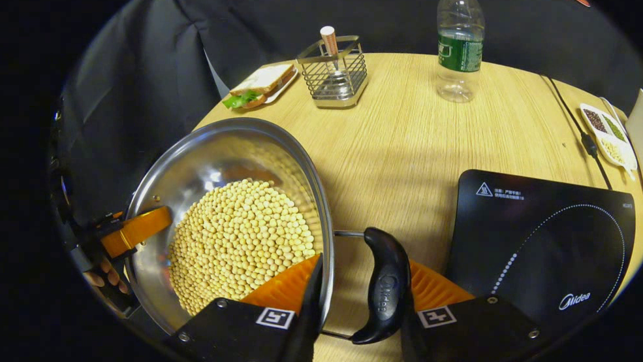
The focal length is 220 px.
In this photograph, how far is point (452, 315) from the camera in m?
0.055

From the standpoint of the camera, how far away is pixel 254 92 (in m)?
0.417

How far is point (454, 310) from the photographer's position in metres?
0.057

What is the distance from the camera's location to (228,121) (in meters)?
0.202

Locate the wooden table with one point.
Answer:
(405, 137)

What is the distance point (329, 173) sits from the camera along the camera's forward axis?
0.257 metres

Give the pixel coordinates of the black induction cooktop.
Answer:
(542, 242)

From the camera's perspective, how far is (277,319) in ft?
0.219

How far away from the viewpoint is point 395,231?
0.186 meters

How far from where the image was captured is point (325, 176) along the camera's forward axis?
0.255 meters
